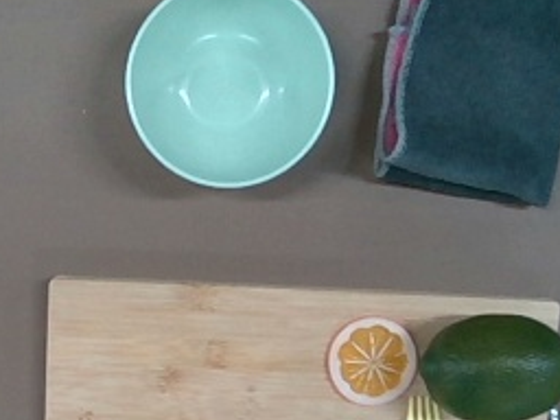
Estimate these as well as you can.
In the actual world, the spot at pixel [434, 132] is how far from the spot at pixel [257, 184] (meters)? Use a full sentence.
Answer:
Measured in 3D, the distance from the spot at pixel [434, 132] to the spot at pixel [257, 184] is 0.112 m.
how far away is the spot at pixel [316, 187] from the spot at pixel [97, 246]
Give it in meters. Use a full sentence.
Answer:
Between the spot at pixel [97, 246] and the spot at pixel [316, 187], the distance is 0.146 m.
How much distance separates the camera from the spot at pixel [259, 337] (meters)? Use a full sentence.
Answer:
The spot at pixel [259, 337] has a depth from the camera of 0.547 m.
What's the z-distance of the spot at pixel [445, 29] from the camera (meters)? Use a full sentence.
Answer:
Seen from the camera, the spot at pixel [445, 29] lies at a depth of 0.546 m.
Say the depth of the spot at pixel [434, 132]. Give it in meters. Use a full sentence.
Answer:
The spot at pixel [434, 132] lies at roughly 0.535 m from the camera.
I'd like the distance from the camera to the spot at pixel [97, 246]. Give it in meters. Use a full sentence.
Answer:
The camera sees the spot at pixel [97, 246] at a depth of 0.542 m.
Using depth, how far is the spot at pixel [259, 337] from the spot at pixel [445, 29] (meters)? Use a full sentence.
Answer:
The spot at pixel [445, 29] lies at a distance from the spot at pixel [259, 337] of about 0.220 m.
